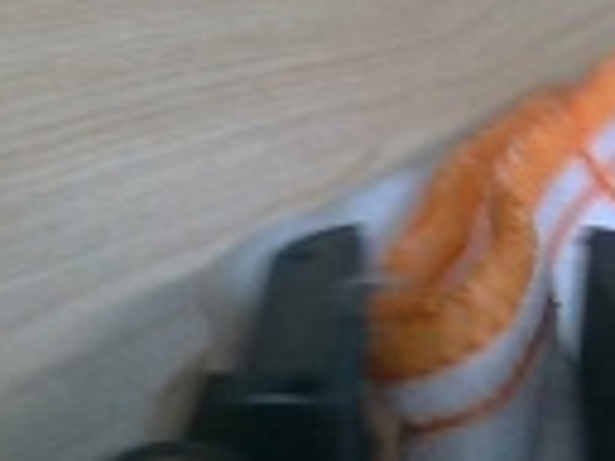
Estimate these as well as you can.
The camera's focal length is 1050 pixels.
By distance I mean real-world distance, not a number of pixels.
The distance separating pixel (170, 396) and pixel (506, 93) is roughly 9.2 cm.
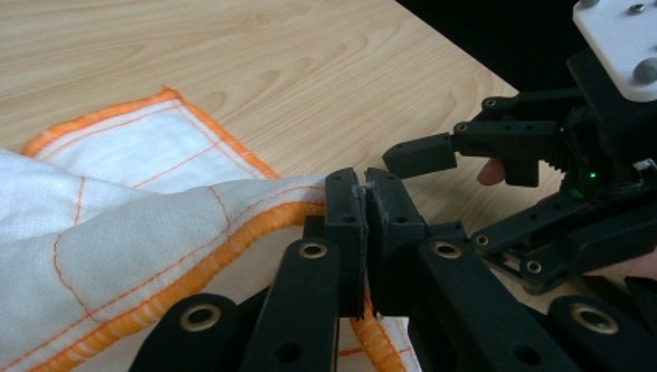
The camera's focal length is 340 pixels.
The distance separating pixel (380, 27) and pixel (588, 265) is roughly 29.4 cm.
